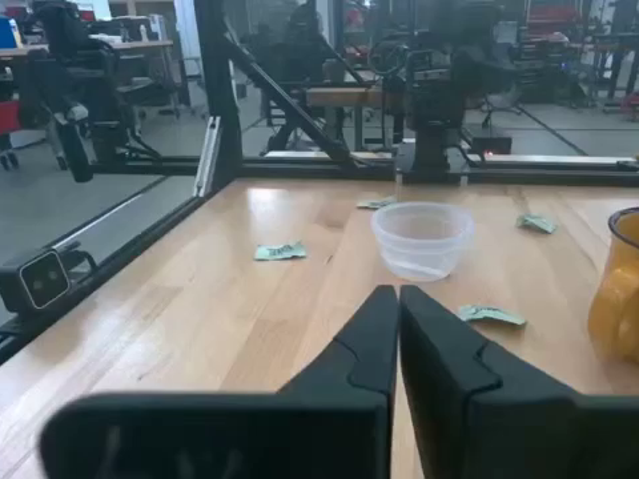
Is it more than 10 centimetres from the camera to the point at (427, 365)? (yes/no)

no

How far is it from the point at (256, 241) over to the point at (623, 246)? [centimetres] Answer in a sentence.

Measured in 3D, the distance from the point at (256, 241) to the point at (623, 246) is 39.1 centimetres.

Which lies at the greater depth: the point at (623, 246) or the point at (345, 365)? Answer in a sentence.

In this photo, of the point at (623, 246) and the point at (345, 365), the more distant one is the point at (623, 246).

Can you tell how far the point at (473, 355) is from the camera? [centimetres] Answer in a sentence.

In camera coordinates, the point at (473, 355) has a depth of 6.6 centimetres.

So how far away from us is the point at (20, 176) in this picture? [centimetres] Answer in a sentence.

The distance from the camera to the point at (20, 176) is 399.0 centimetres.

What's the camera's distance to the point at (256, 241)? [centimetres] Answer in a sentence.

The point at (256, 241) has a depth from the camera of 54.8 centimetres.

Distance between the point at (345, 365) and the point at (20, 176) please
[centimetres] Answer in a sentence.

The point at (345, 365) and the point at (20, 176) are 475.5 centimetres apart.

